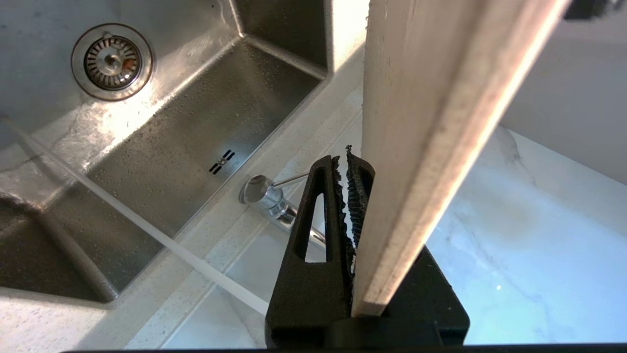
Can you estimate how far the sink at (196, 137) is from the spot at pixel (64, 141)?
Around 7.3 in

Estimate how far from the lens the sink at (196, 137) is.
Around 21.2 in

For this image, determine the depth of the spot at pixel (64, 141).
Around 18.4 in

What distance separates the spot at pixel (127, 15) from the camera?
Around 17.5 in

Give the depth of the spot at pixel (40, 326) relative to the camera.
Around 13.0 in

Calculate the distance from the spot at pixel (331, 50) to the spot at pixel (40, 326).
Around 20.9 in

